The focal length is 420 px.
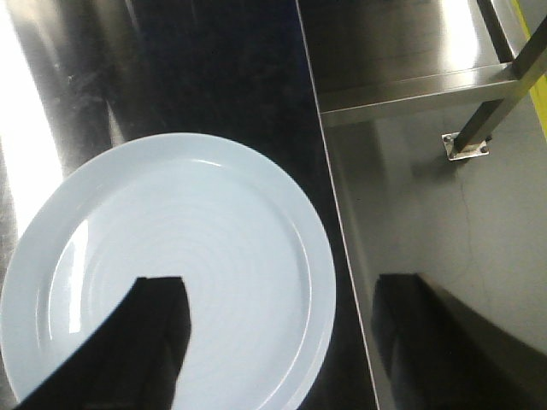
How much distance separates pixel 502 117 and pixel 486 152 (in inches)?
7.63

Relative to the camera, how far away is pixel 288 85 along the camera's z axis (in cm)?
29.2

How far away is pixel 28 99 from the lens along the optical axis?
31.3cm

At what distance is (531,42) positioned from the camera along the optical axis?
2.314ft

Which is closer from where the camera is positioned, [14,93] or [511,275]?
[14,93]

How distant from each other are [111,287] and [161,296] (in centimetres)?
17.4

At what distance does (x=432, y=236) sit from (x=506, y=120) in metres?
0.38

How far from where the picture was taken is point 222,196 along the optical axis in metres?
0.26

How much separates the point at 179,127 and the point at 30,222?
0.349 ft

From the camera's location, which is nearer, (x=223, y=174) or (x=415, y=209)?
(x=223, y=174)

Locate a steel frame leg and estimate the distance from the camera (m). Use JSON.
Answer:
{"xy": [479, 128], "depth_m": 0.949}

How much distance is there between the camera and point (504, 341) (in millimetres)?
83

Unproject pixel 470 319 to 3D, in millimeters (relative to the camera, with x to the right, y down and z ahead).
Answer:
(40, 27, 88)

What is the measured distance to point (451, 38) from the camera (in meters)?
0.81

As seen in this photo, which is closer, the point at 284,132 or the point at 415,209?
the point at 284,132

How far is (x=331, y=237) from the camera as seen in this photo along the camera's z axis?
0.24 meters

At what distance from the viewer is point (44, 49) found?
329 millimetres

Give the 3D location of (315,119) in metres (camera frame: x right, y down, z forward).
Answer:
(0.027, -0.047, 0.280)
